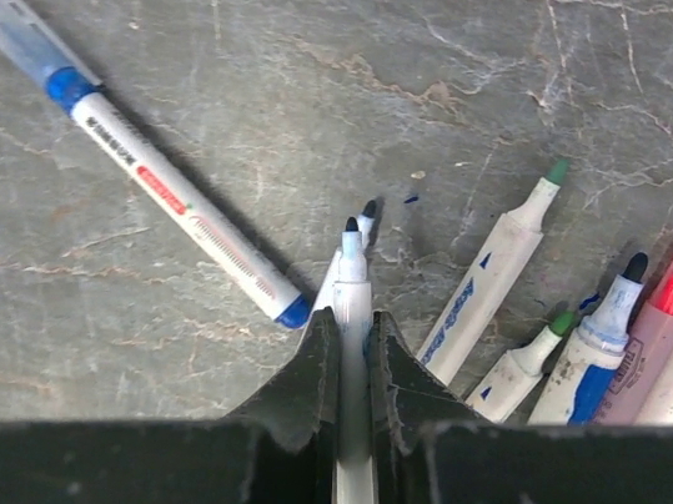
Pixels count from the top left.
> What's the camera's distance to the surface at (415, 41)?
Maybe 14 cm.
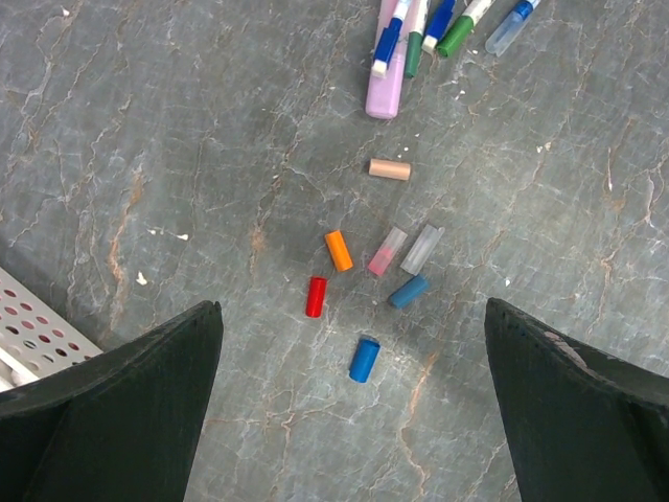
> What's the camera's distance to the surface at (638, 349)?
Maybe 35 cm.
